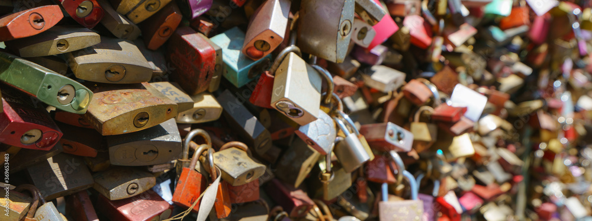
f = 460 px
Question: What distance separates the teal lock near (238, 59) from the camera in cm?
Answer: About 27.8 centimeters from the camera.

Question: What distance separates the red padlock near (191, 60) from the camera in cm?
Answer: About 26.7 centimeters from the camera.

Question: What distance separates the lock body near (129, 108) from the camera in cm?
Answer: About 22.5 centimeters from the camera.

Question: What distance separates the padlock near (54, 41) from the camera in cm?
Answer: About 21.4 centimeters from the camera.

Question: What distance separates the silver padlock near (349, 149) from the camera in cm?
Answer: About 30.4 centimeters from the camera.

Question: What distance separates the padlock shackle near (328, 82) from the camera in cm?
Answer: About 29.1 centimeters from the camera.

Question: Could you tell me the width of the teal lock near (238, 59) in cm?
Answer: Best guess: 3.4 centimeters.

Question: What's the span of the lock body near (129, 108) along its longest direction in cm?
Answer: I'd say 4.7 centimeters.

